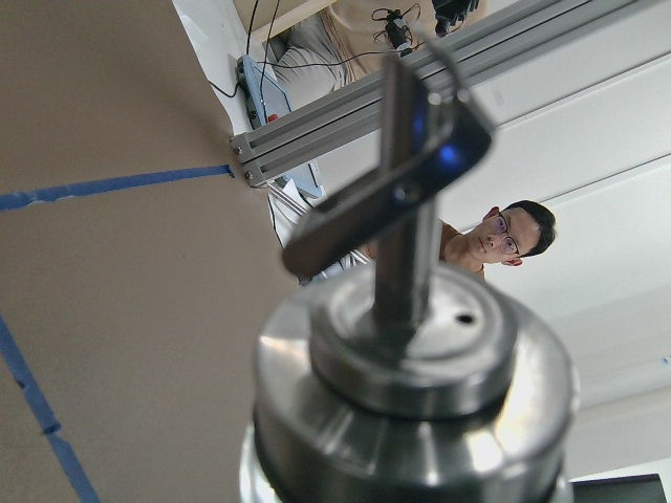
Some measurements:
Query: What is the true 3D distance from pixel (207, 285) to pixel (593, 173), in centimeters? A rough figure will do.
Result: 230cm
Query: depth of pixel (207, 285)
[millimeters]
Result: 450mm
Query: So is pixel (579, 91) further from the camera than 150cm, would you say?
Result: yes
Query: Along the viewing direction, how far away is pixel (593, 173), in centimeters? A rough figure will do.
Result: 228cm
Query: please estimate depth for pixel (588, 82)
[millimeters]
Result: 2189mm
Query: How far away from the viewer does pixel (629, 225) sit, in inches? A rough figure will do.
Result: 91in
